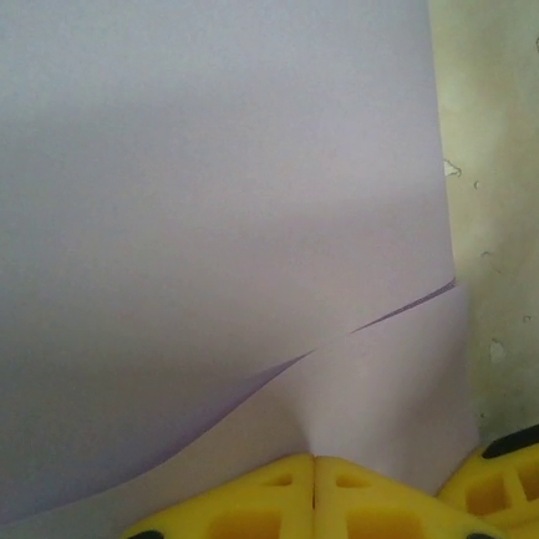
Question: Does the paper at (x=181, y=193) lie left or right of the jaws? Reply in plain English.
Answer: Left, as far as I can tell.

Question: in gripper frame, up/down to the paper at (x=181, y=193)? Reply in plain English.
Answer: Just 55 mm up.

